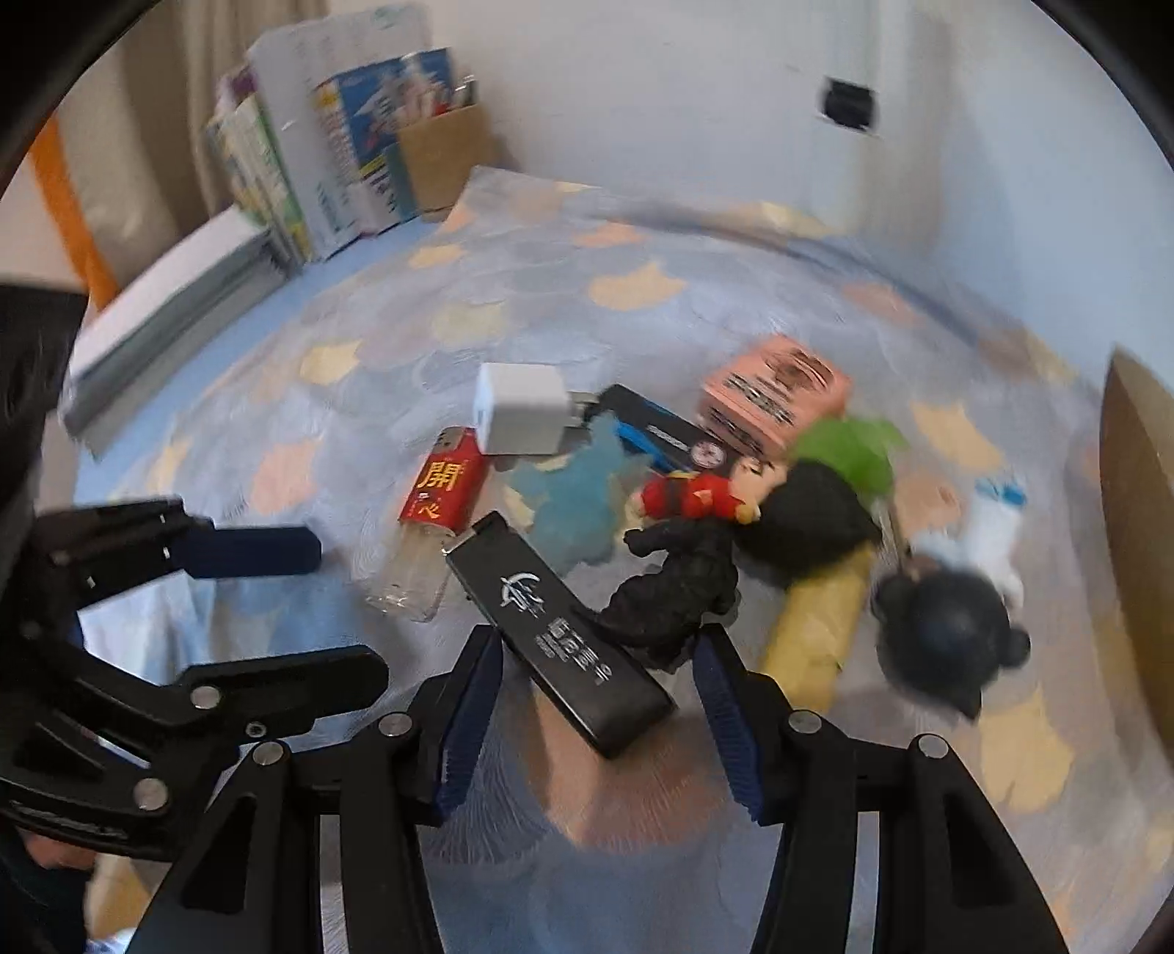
Viewing this image upside down (turned, not mirrored), which side of the white charger cube at (518, 408) is the yellow tube on, left or right? Answer: left
To close the gap between the red-clothed doll and the white charger cube at (518, 408) by moving only the red-clothed doll, which way should the arm slide it in the image, right or left? Answer: left
From the camera's view, is the claim 'the black lighter is not right of the yellow tube' mistaken? Answer: no
A crop window starts centred on the image; to bring it closer to the pink box at (775, 393), should it slide left or right? Answer: right
